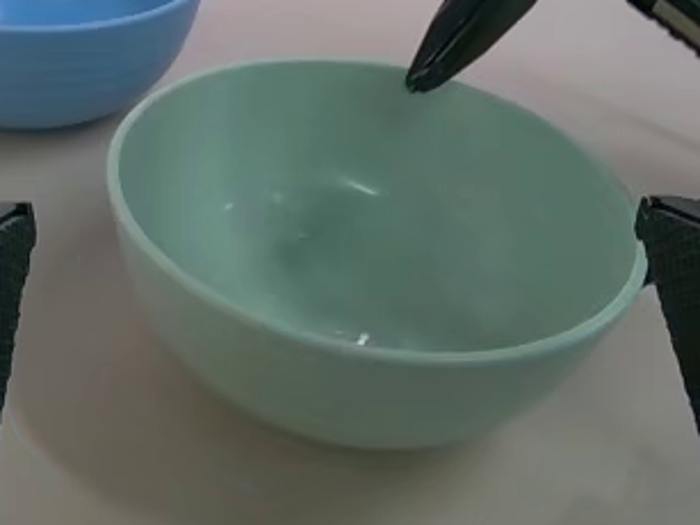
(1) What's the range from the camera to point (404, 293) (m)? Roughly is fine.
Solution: 0.27 m
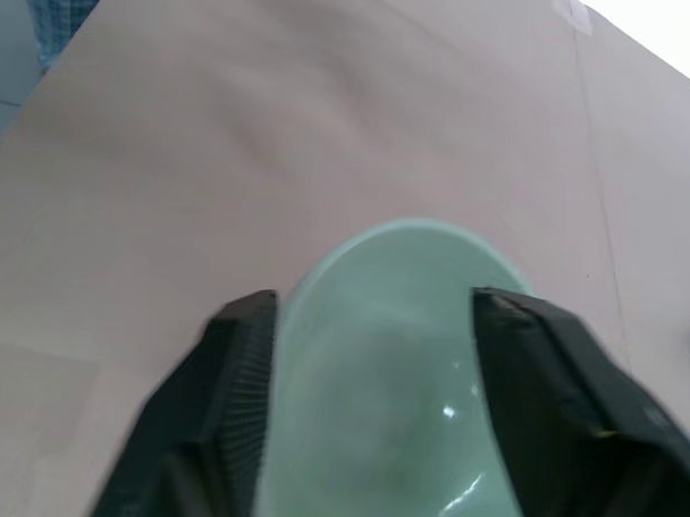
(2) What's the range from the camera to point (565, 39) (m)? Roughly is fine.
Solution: 0.49 m
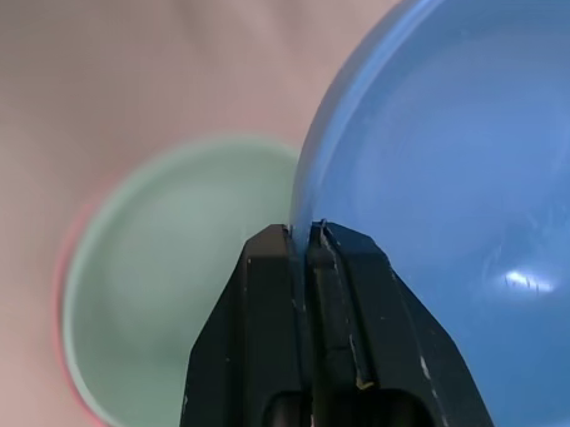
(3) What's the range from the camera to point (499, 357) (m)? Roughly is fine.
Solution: 0.15 m
